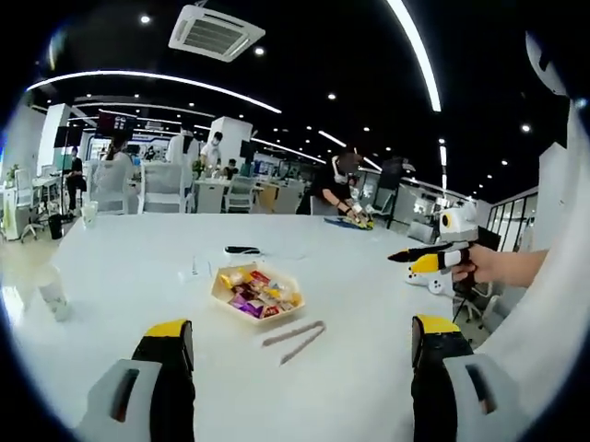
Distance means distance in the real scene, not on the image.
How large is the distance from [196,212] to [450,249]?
297.4 cm

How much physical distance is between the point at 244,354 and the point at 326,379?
0.138m

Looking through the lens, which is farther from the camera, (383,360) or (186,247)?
(186,247)

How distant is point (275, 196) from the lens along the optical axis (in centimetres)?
474.8

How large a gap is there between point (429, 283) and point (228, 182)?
2928 millimetres

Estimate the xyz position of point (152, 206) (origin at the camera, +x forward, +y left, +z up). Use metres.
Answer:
(1.453, 1.380, 0.219)

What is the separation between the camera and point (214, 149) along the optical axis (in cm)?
367.8

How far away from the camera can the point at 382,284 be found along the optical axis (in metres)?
0.616

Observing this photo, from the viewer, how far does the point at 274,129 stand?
5.170 m

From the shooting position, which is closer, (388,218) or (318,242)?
(318,242)

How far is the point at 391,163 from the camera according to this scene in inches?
79.13

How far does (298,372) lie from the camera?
24.8 centimetres

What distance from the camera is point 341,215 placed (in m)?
1.782

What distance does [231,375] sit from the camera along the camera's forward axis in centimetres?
21.3

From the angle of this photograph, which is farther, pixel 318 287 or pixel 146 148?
pixel 146 148

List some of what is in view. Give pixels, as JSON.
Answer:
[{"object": "paper cup", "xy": [53, 295]}, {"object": "white table", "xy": [120, 267]}]

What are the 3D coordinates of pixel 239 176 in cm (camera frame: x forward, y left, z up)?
(296.0, 96.1, 86.3)

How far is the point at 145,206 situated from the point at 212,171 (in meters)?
2.303
